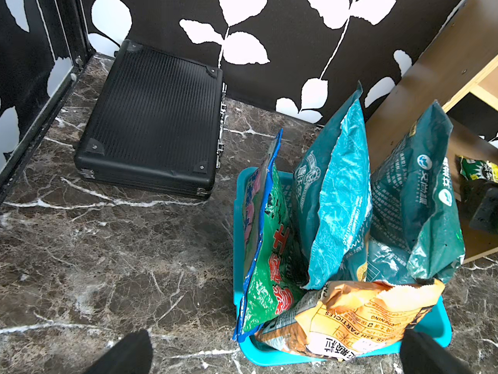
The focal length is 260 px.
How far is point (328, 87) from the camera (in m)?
0.65
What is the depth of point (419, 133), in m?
0.32
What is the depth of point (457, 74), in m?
0.36
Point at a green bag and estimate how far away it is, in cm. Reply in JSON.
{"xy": [416, 242], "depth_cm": 25.8}
